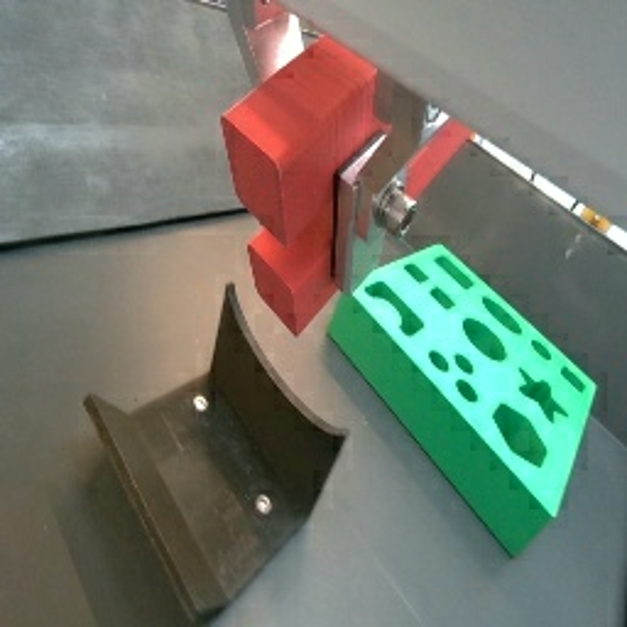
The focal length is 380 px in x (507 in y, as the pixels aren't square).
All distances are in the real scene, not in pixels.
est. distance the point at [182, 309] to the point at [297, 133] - 280 millimetres
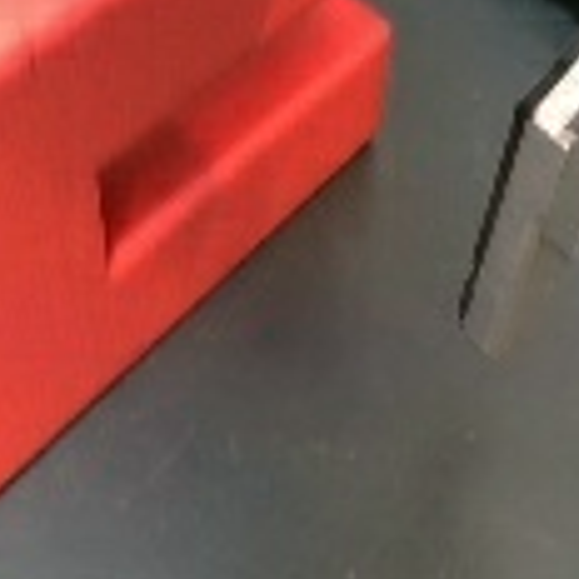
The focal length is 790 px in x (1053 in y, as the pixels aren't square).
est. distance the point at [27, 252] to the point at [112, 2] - 30 millimetres
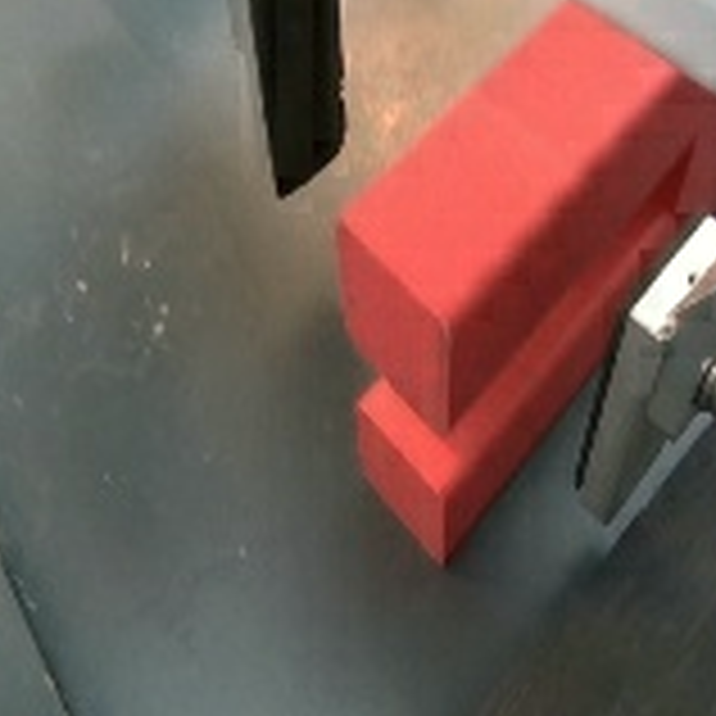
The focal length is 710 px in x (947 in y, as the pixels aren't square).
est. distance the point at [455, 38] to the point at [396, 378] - 131 millimetres
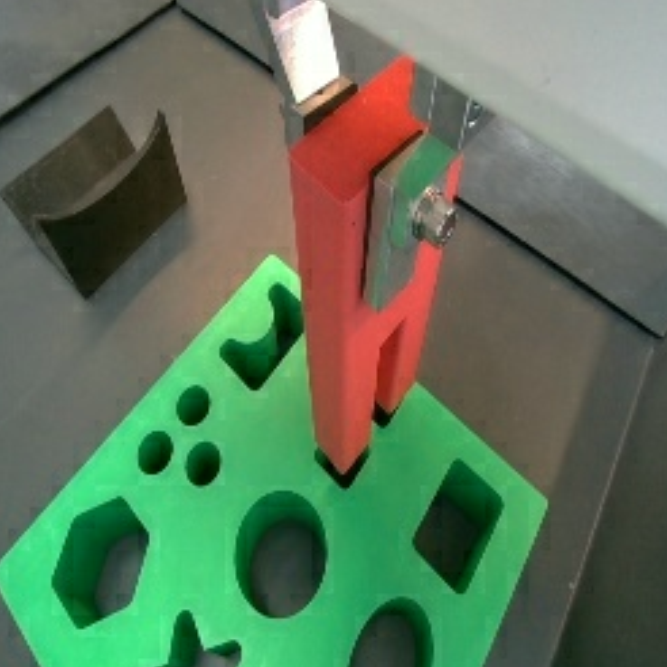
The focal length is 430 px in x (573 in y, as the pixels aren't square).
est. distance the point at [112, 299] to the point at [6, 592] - 193 millimetres
